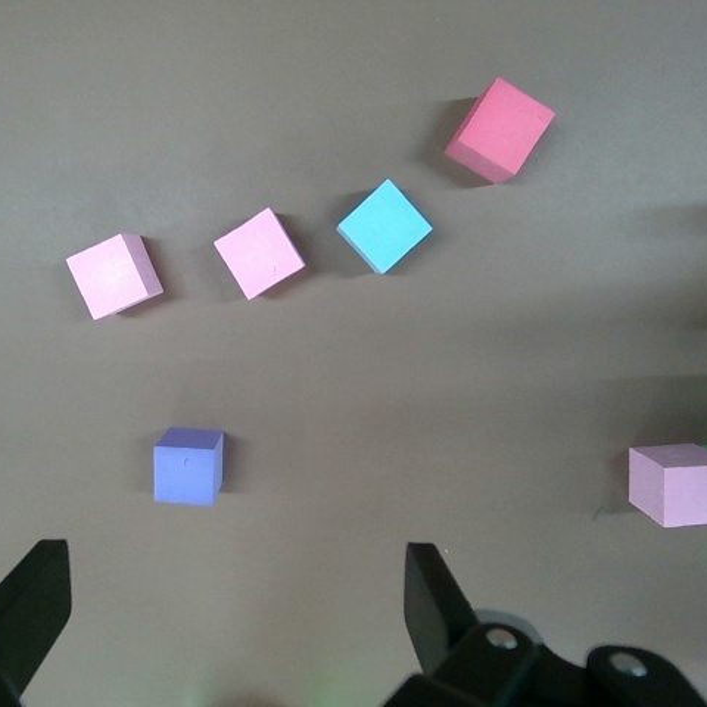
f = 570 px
Is the light blue block at (383, 227) to the gripper's left or to its right?
=> right
How far should I advance the hand so its fingertips are level with the light blue block at (383, 227)?
=> about 0.358 m
in gripper-cam coordinates, is the light blue block at (383, 227) an up move or a down move?
=> up
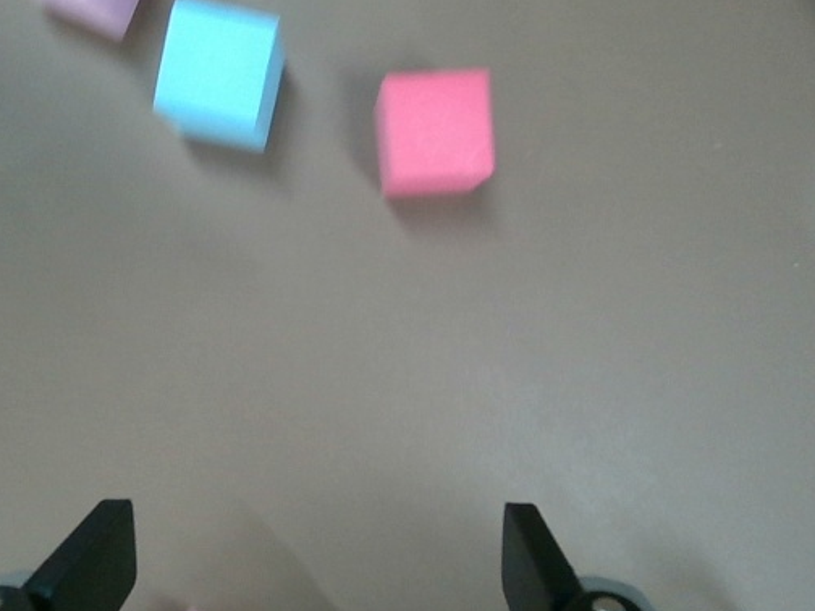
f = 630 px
Is the light blue block at (220, 67) to the gripper's left or to its right?
=> left
How far should I advance the hand so its fingertips are level with the pink block at (434, 117)?
=> about 0.206 m
in gripper-cam coordinates, is the light blue block at (220, 67) an up move or a down move?
=> up
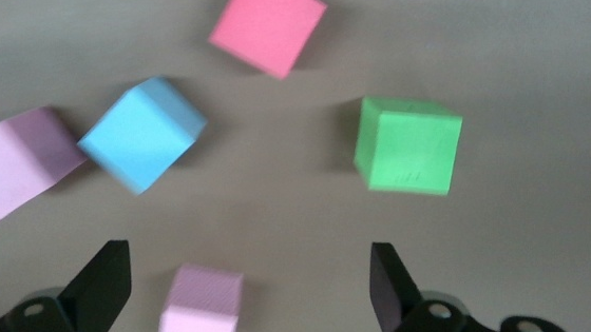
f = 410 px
Is the small matte green cube to the gripper's left or to its right?
=> right
How far should I advance the hand so its fingertips are level with the small matte green cube?
=> about 0.142 m
in gripper-cam coordinates, is the small matte green cube an up move or a down move?
=> up
